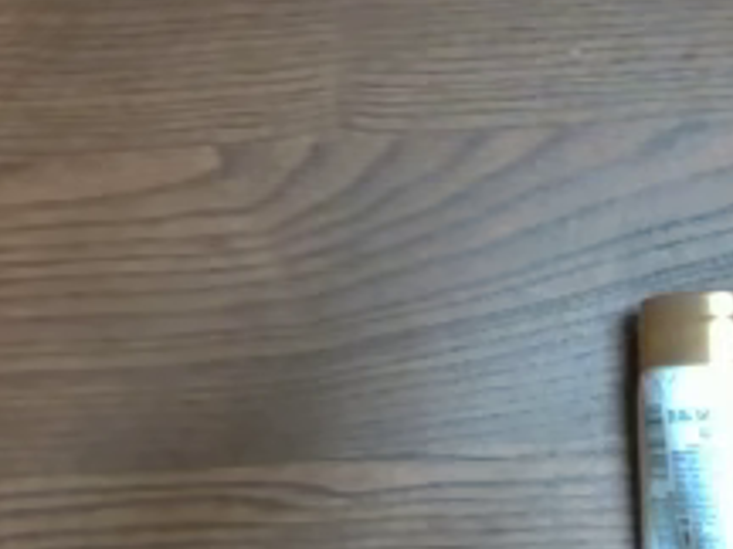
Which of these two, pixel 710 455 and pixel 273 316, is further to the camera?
pixel 273 316

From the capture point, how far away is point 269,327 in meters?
0.420

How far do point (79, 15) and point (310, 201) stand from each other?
11.8 cm

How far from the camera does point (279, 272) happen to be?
16.67 inches

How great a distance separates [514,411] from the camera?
1.341ft

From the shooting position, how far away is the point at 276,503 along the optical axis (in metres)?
0.409

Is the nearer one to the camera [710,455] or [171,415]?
[710,455]

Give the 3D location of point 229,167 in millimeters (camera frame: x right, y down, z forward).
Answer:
(-52, -40, 432)

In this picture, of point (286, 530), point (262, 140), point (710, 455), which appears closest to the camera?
point (710, 455)

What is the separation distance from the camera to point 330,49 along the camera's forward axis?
0.437 metres

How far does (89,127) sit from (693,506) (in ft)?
0.873

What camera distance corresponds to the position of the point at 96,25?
0.446 metres

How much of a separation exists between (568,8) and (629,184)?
74 mm

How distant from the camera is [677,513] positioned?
365 mm

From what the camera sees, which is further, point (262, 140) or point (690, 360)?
point (262, 140)

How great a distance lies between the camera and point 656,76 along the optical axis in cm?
42.7

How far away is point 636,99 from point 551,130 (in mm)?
35

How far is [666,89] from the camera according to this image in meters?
0.426

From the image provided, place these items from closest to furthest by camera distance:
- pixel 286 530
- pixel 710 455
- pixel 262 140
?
pixel 710 455, pixel 286 530, pixel 262 140

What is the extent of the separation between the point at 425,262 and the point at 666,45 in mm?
126

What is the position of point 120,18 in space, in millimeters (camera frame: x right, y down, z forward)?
(-95, -99, 446)

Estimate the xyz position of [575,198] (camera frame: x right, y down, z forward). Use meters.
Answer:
(0.080, -0.029, 0.421)

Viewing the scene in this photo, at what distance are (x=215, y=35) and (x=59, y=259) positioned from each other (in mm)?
106
